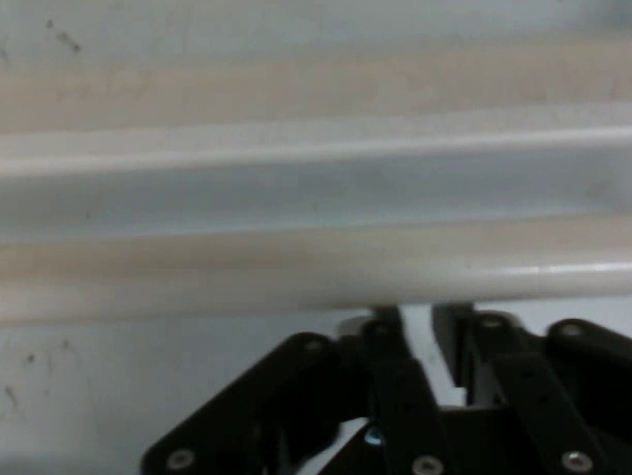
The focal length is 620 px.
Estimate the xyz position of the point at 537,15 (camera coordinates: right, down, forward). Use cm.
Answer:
(10.5, -10.6, 29.9)

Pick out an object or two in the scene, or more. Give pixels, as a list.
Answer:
- pale handle bar [316,266]

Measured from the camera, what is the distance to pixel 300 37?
307 millimetres

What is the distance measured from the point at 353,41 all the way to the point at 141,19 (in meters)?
0.11

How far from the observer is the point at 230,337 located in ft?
0.87

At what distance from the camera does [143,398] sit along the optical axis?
26.2cm

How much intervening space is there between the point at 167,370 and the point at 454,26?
0.679ft

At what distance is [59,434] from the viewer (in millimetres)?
261

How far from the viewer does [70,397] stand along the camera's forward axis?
26.4 cm

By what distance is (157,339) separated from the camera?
26.7cm

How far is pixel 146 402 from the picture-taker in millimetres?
262

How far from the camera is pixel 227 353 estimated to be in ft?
0.87

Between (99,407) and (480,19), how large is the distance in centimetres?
24.6

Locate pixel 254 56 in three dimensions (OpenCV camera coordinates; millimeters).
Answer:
(-30, -89, 308)

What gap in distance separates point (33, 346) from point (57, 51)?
0.484 ft
